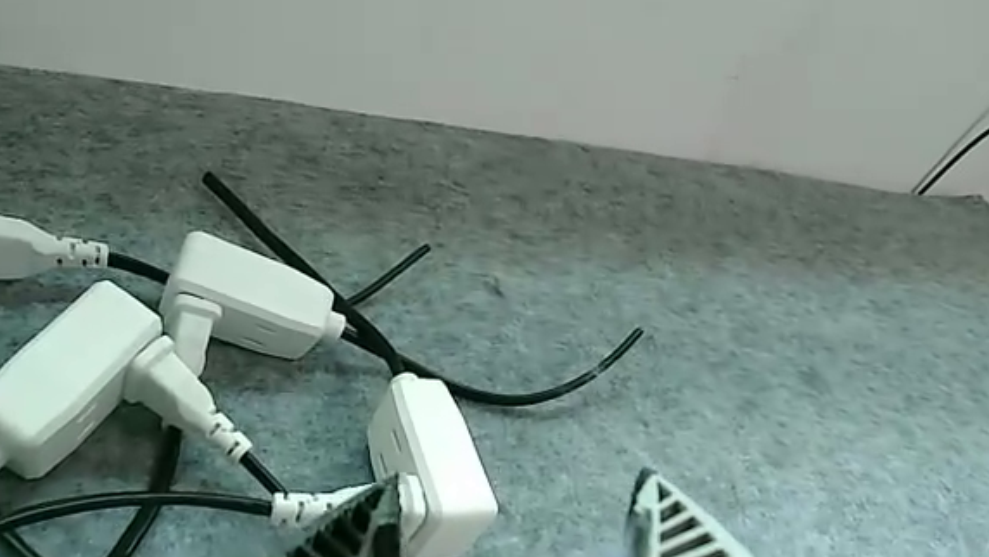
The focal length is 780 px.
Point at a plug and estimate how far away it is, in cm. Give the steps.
Location: (419, 436)
Edge pixels: (395, 378), (459, 553)
Size in the image = √((459 - 395)² + (553 - 378)²) = 186 px
Real size ≈ 7.1 cm
Distance = focal length · real size / size in the image = 780 · 7.1 / 186 = 29.8 cm
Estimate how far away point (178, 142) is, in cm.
43.1
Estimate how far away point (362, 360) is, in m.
0.349
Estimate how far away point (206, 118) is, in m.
0.458
